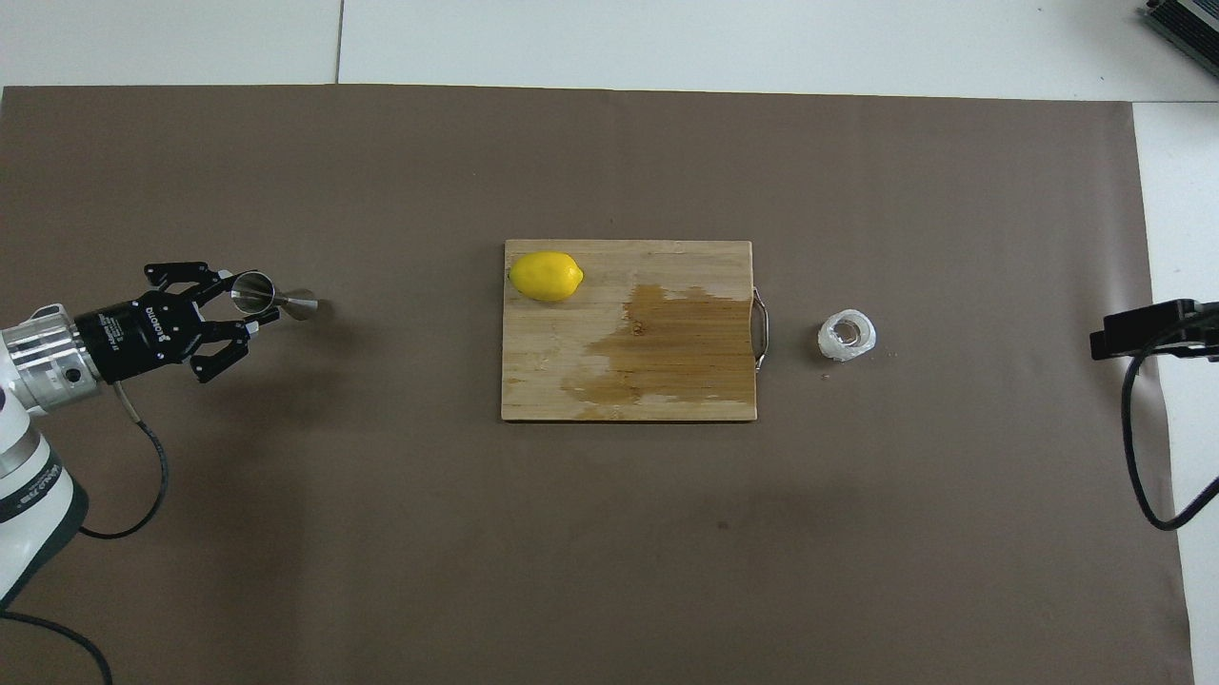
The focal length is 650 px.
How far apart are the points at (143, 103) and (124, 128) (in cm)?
4.5
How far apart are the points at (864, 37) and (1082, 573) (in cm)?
79.3
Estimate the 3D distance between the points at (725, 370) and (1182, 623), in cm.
66.6
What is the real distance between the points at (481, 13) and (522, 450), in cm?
63.5
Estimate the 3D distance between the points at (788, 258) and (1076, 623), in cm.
59.6
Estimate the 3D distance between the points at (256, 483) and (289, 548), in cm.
9.6
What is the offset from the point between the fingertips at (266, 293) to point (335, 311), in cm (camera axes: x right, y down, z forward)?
2.9, 1.5, 12.2
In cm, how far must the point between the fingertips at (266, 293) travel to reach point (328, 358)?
13.8
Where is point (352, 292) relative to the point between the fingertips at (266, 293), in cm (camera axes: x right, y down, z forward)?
4.9, -1.1, 13.1
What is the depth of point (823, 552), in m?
0.85
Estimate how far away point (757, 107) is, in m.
0.93
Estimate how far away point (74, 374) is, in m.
0.62
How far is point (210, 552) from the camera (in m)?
0.82
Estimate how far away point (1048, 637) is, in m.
0.83
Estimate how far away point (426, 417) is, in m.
0.86
